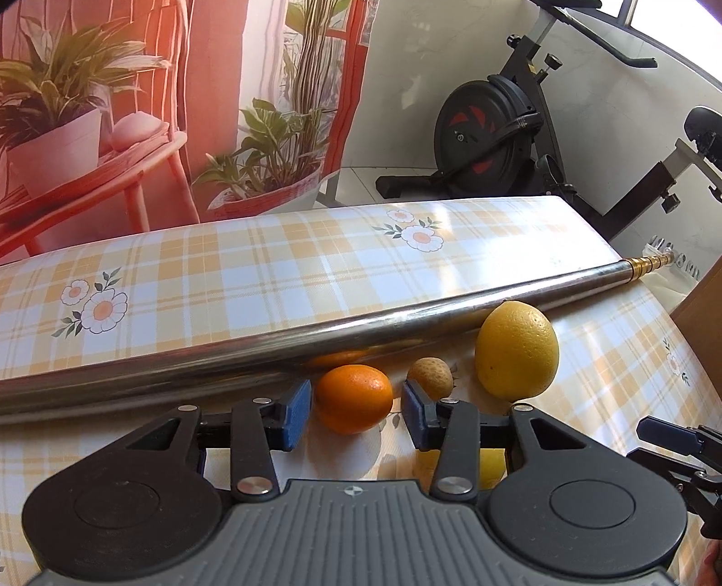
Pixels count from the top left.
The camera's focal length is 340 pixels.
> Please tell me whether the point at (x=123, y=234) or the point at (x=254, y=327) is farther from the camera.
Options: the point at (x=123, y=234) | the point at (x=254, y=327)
the point at (x=123, y=234)
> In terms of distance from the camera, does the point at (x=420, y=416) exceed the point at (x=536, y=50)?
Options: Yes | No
No
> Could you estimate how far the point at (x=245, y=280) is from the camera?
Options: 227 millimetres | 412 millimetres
227 millimetres
